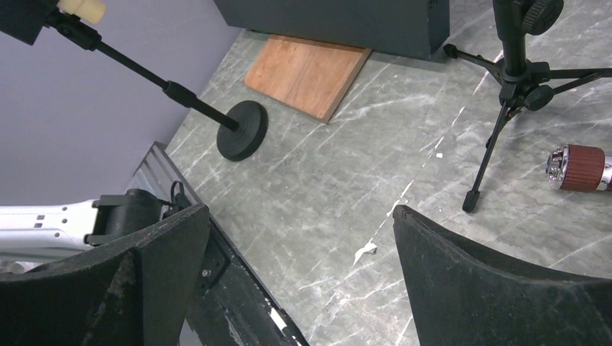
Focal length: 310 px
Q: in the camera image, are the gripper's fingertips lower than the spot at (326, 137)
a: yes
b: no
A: a
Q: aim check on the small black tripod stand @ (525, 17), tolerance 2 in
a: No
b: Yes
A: a
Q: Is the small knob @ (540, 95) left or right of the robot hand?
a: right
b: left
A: a
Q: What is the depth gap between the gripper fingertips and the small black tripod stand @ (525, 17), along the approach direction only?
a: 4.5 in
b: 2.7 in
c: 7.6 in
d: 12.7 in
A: a
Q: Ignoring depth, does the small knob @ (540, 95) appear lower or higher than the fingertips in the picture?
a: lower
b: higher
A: b
